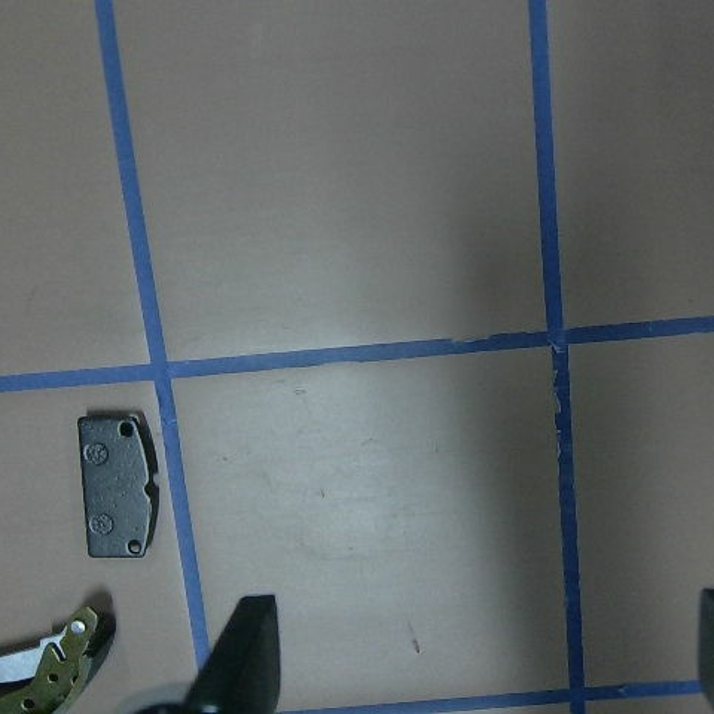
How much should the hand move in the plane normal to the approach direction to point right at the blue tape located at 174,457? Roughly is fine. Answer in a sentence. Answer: The gripper should go 17 cm to the left and 3 cm down.
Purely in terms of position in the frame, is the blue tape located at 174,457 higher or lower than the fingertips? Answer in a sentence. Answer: In the frame, the blue tape located at 174,457 appears higher than the fingertips.
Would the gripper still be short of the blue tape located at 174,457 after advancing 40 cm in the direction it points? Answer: no
